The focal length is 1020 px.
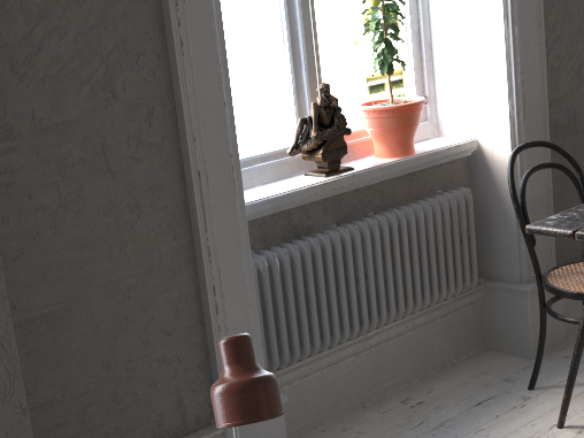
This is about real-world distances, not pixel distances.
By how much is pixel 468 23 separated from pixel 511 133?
1.53 feet

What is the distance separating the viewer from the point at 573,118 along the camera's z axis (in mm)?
4294

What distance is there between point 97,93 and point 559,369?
2.24 meters

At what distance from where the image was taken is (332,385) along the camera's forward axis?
149 inches

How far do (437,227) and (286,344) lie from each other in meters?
0.85

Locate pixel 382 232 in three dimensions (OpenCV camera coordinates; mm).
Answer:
(339, 53, 3860)

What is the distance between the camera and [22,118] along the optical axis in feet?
8.66

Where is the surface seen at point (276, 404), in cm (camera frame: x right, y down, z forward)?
(-2, 25, 138)

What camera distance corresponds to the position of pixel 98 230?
282 cm

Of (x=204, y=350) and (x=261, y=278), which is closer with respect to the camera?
(x=204, y=350)

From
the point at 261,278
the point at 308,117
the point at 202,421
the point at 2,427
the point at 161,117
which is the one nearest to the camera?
the point at 2,427

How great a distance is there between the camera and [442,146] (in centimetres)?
403

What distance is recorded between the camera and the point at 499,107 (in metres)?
4.03

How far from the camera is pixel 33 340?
107 inches

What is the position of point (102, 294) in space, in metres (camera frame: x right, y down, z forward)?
(-0.53, 0.21, 2.85)

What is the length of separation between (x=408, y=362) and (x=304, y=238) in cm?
81

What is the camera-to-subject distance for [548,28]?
4.12m

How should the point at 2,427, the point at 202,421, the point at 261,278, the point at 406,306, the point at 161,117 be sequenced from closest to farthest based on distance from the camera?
1. the point at 2,427
2. the point at 161,117
3. the point at 202,421
4. the point at 261,278
5. the point at 406,306

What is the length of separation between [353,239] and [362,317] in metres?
0.30

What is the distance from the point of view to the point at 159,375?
301cm

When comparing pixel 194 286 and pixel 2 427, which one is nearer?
pixel 2 427

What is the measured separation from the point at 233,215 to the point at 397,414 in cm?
116

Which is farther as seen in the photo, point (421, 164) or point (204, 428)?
point (421, 164)
